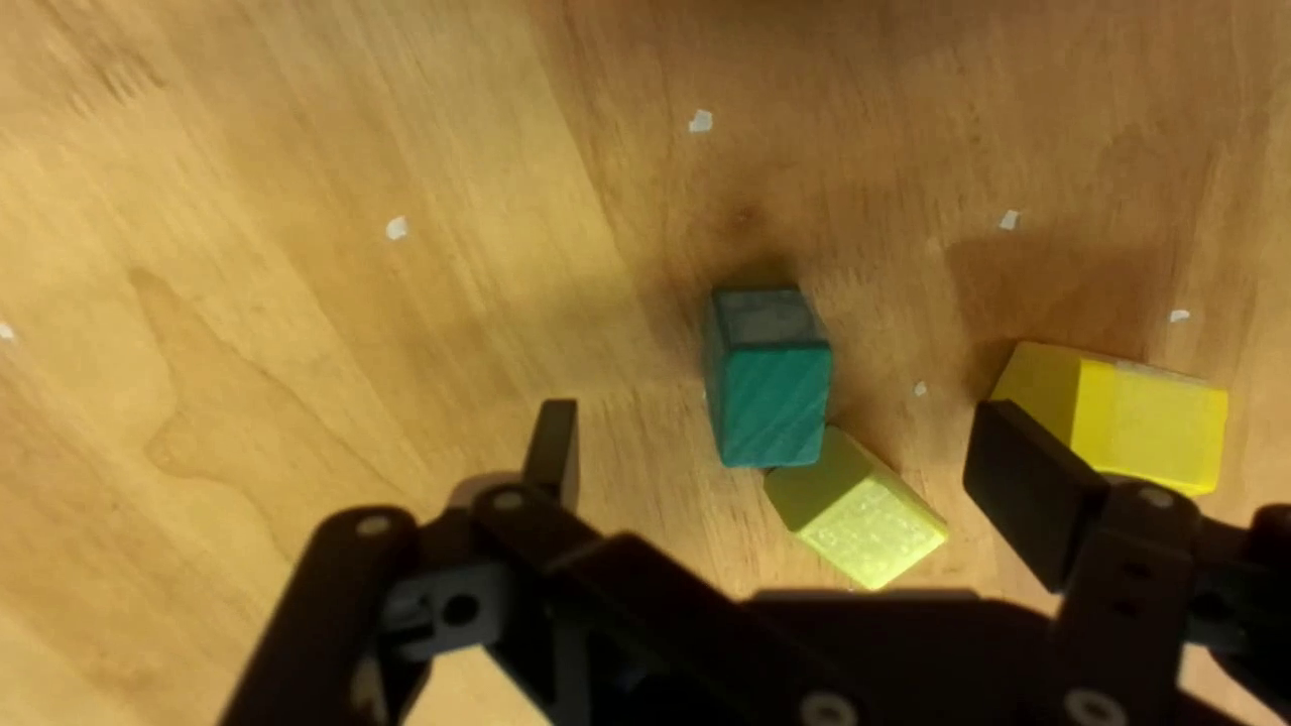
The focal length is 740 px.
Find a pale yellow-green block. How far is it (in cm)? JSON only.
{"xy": [849, 507], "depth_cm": 19.0}
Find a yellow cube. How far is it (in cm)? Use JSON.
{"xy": [1132, 414], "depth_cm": 17.4}
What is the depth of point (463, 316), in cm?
19.2
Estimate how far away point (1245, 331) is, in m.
0.202
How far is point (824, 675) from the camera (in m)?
0.072
